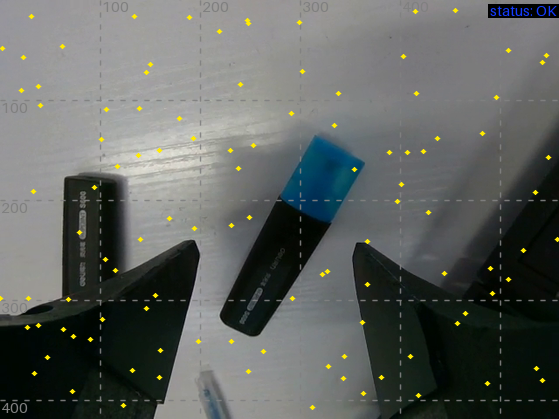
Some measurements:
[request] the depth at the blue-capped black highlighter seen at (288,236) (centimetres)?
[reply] 16.0 centimetres.
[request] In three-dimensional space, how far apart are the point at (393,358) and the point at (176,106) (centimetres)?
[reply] 13.8 centimetres.
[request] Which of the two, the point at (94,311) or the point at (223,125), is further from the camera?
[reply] The point at (223,125).
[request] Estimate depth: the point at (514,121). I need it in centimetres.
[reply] 15.8 centimetres.
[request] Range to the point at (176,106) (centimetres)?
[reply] 16.0 centimetres.
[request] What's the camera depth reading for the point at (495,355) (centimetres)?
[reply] 4.9 centimetres.
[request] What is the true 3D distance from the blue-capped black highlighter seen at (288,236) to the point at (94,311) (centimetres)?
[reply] 9.6 centimetres.
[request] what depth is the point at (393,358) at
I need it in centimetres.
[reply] 9.4 centimetres.
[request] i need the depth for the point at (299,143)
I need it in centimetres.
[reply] 16.3 centimetres.
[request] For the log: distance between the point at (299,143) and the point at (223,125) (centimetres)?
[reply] 3.7 centimetres.
